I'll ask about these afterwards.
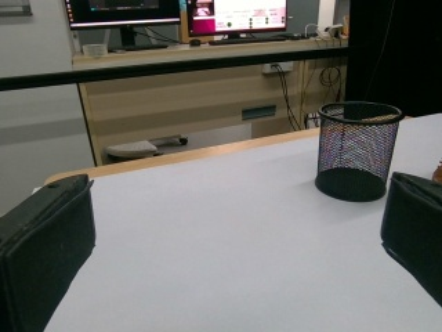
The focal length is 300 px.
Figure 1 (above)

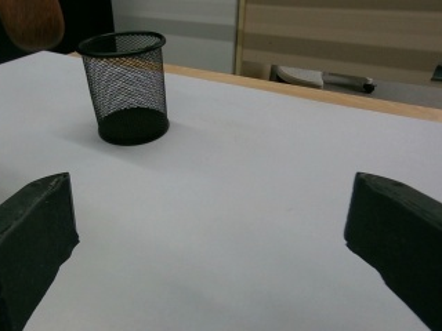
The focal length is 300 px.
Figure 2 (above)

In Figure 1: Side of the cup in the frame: right.
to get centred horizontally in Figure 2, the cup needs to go right.
